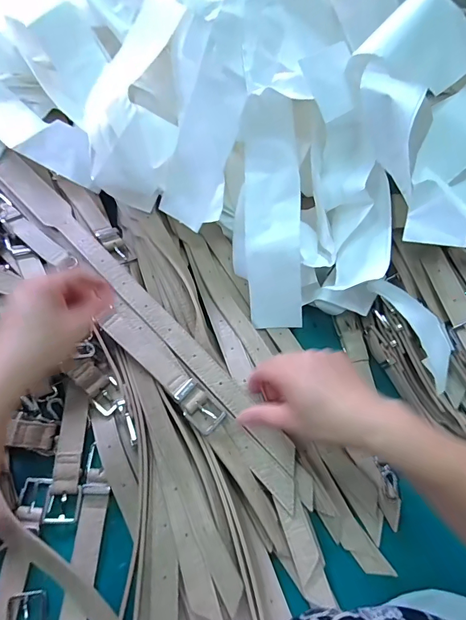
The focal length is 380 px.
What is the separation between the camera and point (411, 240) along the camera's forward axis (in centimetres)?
39.0

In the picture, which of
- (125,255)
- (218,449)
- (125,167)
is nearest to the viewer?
(218,449)

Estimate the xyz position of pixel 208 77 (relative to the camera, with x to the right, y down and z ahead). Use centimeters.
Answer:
(-2.5, -23.3, 38.1)

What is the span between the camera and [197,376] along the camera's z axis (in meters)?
0.39

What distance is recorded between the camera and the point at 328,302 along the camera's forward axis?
444 millimetres

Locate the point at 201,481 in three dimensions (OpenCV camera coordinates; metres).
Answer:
(-0.029, 0.162, 0.358)

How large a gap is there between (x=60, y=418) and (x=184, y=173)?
0.30 m

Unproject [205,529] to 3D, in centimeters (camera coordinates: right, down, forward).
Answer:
(-2.4, 19.8, 34.3)

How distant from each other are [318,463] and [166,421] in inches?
6.55

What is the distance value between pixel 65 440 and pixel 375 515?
1.065ft

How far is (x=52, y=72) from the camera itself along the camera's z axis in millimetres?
489

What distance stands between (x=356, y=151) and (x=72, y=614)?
52.7cm

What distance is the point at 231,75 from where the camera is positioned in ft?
1.23

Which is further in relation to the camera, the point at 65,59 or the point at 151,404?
the point at 65,59

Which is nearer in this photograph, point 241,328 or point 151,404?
point 151,404

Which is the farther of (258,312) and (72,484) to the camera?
(258,312)

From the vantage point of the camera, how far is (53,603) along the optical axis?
1.130 ft

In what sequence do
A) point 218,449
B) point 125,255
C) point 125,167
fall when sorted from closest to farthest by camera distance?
point 218,449
point 125,167
point 125,255

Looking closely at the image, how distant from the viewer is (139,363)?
387 mm

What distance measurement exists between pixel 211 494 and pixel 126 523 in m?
0.09

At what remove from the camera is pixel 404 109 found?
1.088ft

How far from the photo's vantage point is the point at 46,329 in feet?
0.94

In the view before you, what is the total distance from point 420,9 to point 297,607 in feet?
1.79
